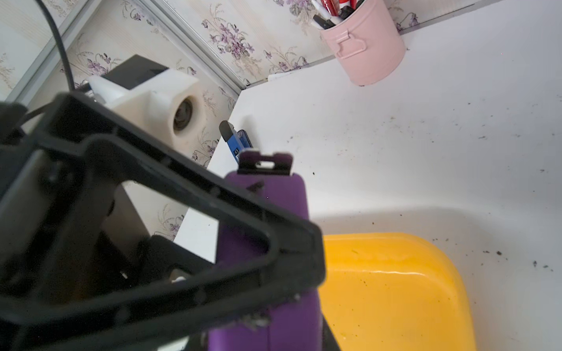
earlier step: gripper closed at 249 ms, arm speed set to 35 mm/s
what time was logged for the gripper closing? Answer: 249 ms
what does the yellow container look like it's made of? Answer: shiny plastic
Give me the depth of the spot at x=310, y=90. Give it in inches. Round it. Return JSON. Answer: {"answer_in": 22}
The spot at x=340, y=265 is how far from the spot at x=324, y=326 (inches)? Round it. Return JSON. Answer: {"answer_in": 10}
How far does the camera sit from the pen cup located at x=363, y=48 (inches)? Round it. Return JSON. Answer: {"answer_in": 16}
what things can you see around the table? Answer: a purple object in a black gripper, a yellow container, a pink cup of pens, a blue and black pen or marker, a white camera-like device, floral wallpaper
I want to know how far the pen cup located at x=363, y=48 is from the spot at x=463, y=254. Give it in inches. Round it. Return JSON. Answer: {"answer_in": 11}
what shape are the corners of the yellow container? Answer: rounded
